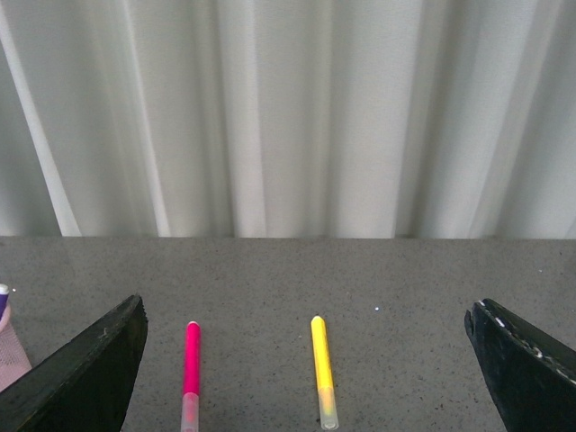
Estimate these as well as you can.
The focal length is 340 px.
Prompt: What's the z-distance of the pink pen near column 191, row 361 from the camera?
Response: 35.2 cm.

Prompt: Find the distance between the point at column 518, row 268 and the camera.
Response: 51.7 cm.

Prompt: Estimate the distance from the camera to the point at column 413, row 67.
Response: 45.6 cm.

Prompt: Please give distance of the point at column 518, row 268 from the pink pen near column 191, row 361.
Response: 48.1 cm.

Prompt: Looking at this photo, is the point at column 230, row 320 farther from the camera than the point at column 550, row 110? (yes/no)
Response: No.

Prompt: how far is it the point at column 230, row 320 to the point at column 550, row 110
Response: 55.7 cm.

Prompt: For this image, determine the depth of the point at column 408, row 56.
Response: 45.1 cm.

